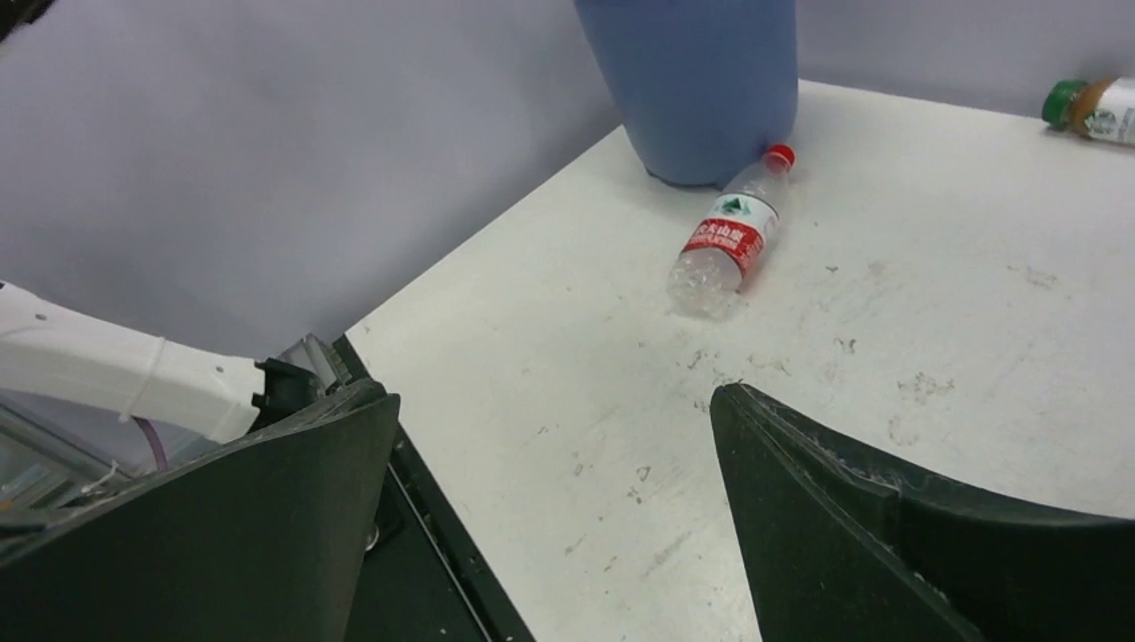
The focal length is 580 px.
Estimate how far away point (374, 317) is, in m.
0.80
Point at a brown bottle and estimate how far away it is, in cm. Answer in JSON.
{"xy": [1102, 109], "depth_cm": 51.7}
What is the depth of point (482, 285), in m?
0.75
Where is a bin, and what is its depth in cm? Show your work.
Position in the image: (688, 80)
Endpoints: (612, 94), (797, 94)
Apparent span = 797 − 612 = 185 px
Real span ≈ 20.3 cm
Depth = focal length × real span / apparent span = 580 × 20.3 / 185 = 63.6 cm
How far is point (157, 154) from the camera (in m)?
0.62
